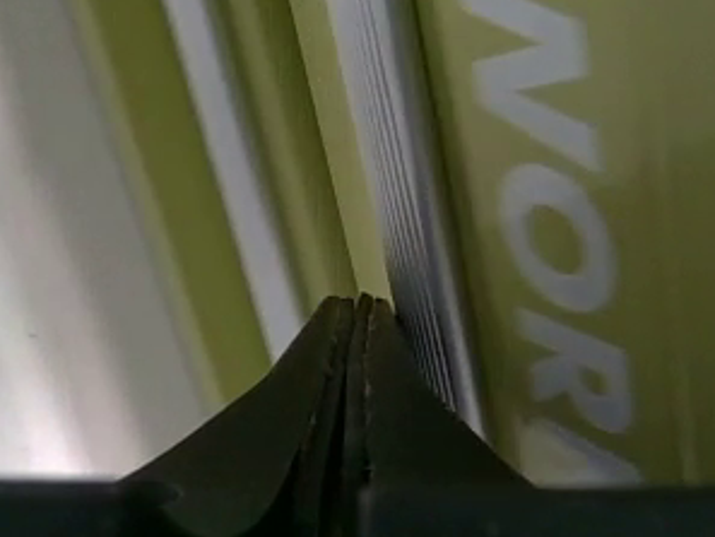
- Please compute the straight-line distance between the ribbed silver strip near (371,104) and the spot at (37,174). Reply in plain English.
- About 0.136 metres, straight-line.
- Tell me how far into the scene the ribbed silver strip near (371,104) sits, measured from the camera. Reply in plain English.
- It's 0.119 metres away.
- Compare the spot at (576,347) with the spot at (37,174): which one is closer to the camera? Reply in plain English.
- I'd say the spot at (576,347).
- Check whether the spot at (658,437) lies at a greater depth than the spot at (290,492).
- Yes.
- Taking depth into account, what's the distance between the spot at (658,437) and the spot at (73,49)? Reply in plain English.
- That's roughly 0.175 metres.
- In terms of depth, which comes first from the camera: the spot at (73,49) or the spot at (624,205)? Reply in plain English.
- The spot at (624,205) is closer.
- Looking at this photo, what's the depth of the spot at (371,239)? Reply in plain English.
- 0.155 metres, roughly.
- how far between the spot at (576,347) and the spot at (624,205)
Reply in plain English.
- Just about 0.023 metres.
